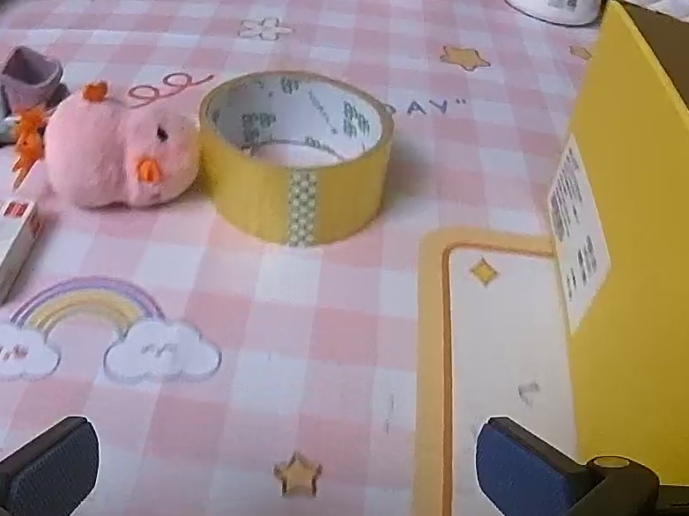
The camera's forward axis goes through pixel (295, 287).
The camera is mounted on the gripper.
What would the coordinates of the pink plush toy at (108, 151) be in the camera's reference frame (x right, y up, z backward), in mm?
[-77, 53, -284]

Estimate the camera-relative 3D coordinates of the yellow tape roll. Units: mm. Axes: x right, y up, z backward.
[7, 66, -352]

